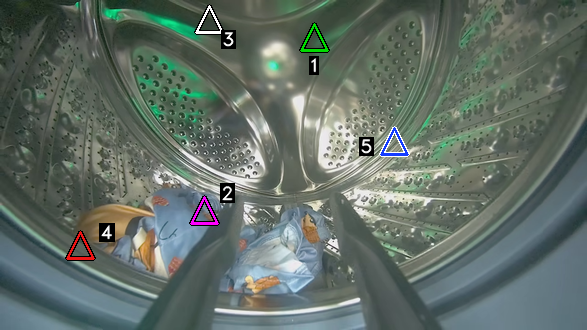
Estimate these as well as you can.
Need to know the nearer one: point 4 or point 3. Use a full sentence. Of point 4 and point 3, nearest the camera position is point 4.
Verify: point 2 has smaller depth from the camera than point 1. yes
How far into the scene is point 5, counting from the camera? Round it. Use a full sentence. Point 5 lies at roughly 39 centimetres from the camera.
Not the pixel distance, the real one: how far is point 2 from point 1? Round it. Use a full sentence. The vector from point 2 to point 1 has a length of 28 centimetres.
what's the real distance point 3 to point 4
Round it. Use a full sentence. In the real scene, point 3 and point 4 are separated by 29 centimetres, point to point.
